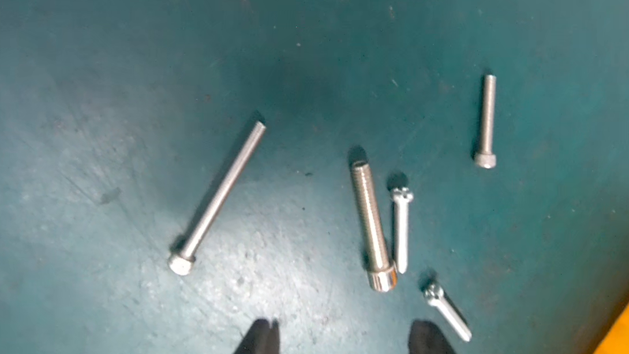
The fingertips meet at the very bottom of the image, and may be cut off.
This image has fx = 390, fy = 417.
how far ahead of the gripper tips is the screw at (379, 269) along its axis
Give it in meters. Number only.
0.050
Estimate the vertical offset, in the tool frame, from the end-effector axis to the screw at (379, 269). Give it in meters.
0.028 down
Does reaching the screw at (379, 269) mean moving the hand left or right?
right
